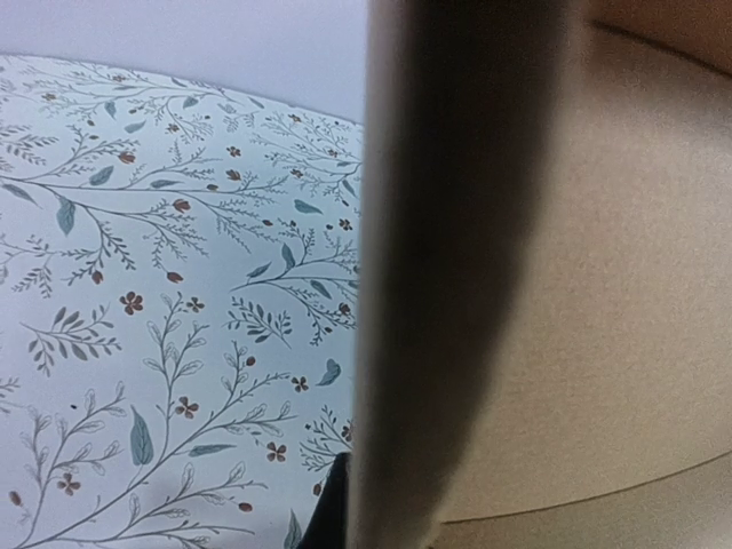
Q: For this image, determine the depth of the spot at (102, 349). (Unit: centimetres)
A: 19.9 centimetres, roughly.
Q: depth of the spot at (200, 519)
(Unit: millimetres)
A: Depth: 173 millimetres.
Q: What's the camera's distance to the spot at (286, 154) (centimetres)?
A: Somewhere near 43.2 centimetres.
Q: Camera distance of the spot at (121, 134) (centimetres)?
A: It's 30.8 centimetres away.
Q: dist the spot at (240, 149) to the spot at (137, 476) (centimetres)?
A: I get 33.0 centimetres.
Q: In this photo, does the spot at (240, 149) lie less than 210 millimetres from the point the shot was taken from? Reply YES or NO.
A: NO.
